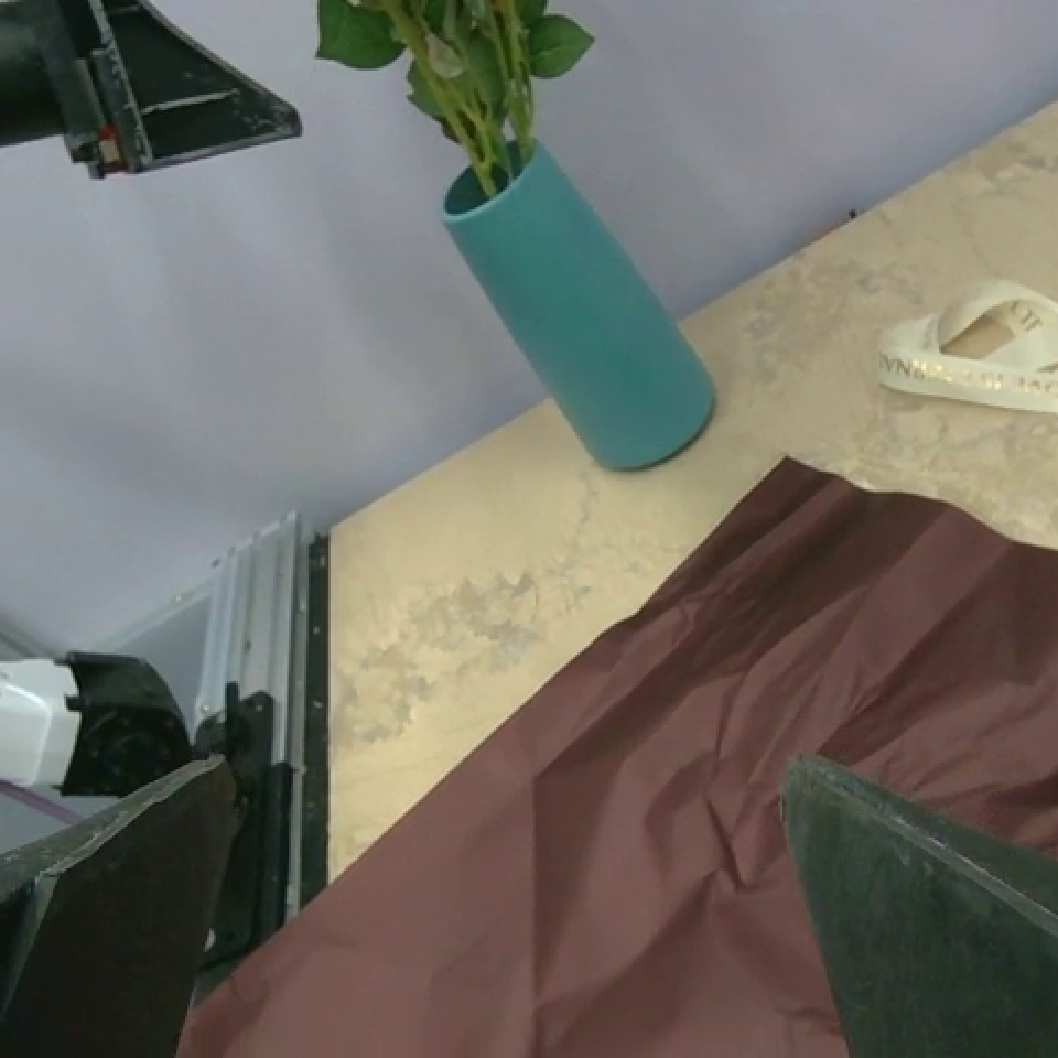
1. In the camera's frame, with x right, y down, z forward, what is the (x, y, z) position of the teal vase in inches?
(1.5, -5.2, 22.7)
